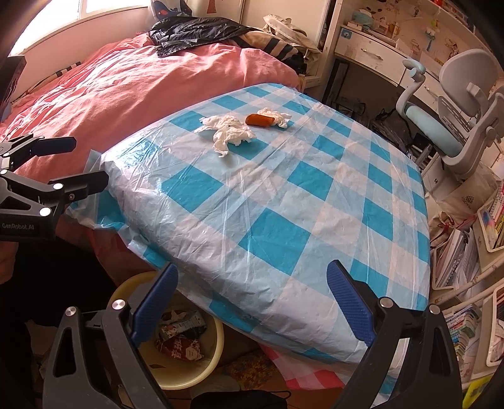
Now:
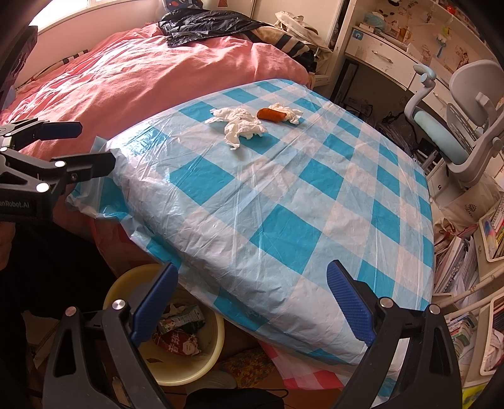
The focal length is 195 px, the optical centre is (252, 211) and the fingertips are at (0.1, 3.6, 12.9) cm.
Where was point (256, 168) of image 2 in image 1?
[244, 173]
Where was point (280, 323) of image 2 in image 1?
[272, 324]
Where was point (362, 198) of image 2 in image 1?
[352, 197]
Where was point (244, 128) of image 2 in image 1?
[232, 135]
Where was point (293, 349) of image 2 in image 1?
[288, 349]
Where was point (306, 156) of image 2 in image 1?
[295, 159]
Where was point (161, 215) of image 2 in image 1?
[153, 224]
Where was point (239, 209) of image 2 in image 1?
[228, 214]
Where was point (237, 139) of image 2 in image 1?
[225, 146]
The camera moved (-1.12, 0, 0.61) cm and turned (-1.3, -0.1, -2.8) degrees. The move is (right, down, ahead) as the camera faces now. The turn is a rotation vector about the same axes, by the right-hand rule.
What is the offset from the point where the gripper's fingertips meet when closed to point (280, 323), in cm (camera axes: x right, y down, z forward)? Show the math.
Match in image 1: (272, 324)
Lens distortion: too large to triangulate
Estimated depth ~ 14.4 cm
Right of the camera ~ 2.4 cm
Down from the camera ~ 9.6 cm
From the fingertips = (right, down, depth) - fingertips = (2.4, 9.6, 14.4) - (0.1, 3.6, 12.9) = (2.3, 6.0, 1.5) cm
If I closed now, would that point be between the fingertips? no
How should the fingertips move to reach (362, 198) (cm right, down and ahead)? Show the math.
Match in image 1: (352, 197)
Lens distortion: too large to triangulate
Estimated depth ~ 23.6 cm
Right of the camera ~ 15.2 cm
Down from the camera ~ -1.8 cm
From the fingertips = (right, down, depth) - fingertips = (15.2, -1.8, 23.6) - (0.1, 3.6, 12.9) = (15.1, -5.4, 10.7) cm
If I closed now, would that point be between the fingertips? no
